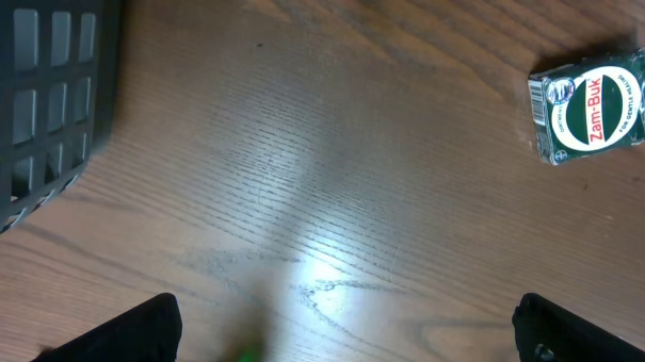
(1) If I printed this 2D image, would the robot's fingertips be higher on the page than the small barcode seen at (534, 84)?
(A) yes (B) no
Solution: (B)
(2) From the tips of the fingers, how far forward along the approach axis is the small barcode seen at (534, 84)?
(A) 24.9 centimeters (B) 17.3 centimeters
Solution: (B)
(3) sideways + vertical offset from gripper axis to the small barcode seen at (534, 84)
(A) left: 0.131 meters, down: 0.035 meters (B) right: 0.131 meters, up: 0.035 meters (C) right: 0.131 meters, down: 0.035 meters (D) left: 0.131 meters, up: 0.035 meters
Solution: (B)
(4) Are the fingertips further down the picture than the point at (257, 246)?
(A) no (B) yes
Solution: (B)
